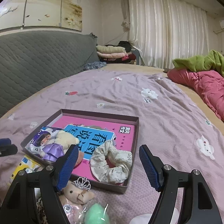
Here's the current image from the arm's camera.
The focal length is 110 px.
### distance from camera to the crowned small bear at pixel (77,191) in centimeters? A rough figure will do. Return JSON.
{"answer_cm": 13}

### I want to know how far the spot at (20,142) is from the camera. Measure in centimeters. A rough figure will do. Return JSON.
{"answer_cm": 26}

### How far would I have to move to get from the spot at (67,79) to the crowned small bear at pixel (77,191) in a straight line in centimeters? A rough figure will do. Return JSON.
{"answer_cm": 81}

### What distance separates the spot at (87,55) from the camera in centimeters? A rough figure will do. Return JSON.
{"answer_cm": 137}

